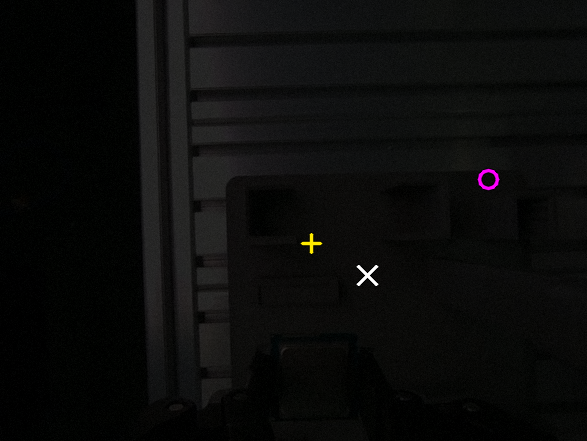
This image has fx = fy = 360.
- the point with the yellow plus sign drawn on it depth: 25.6 cm
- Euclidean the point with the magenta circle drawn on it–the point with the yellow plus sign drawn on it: 13.7 cm
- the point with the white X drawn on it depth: 25.6 cm
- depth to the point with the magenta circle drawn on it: 26.1 cm
